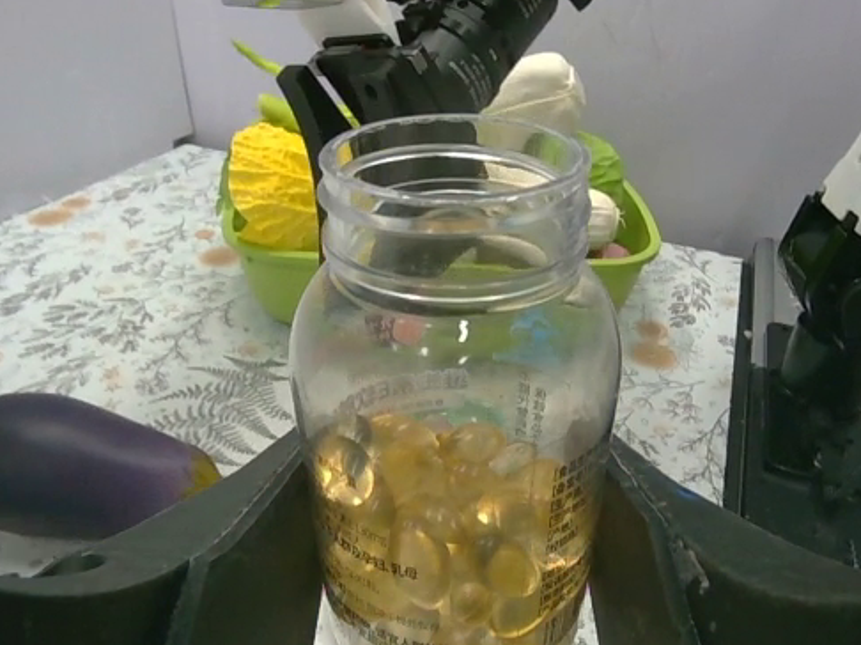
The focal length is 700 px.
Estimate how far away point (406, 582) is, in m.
0.104
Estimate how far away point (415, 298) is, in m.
0.085
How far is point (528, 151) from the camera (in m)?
0.104
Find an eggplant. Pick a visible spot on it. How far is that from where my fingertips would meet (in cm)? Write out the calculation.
Where the fingertips would meet: at (458, 436), depth: about 14.9 cm
Eggplant: at (39, 465), depth: about 34.1 cm
Ahead = object depth - fingertip depth = 34.1 - 14.9 = 19.2 cm
Right of the fingertips: about -20.9 cm
Down from the fingertips: about 3.8 cm
Total distance = sqrt(ahead^2 + right^2 + down^2) = sqrt(19.2^2 + (-20.9)^2 + 3.8^2) = 28.6 cm
